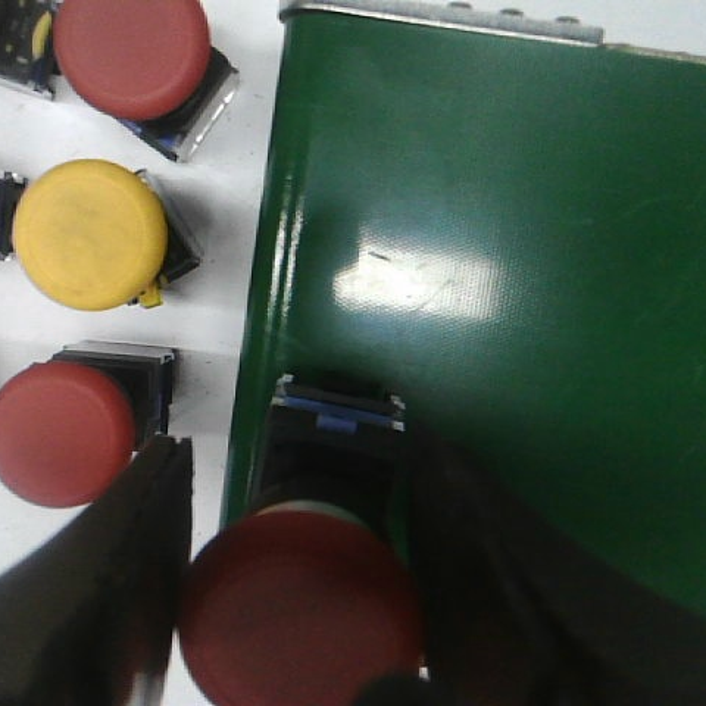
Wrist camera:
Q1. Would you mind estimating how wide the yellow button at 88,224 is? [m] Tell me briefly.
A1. My estimate is 0.04 m.

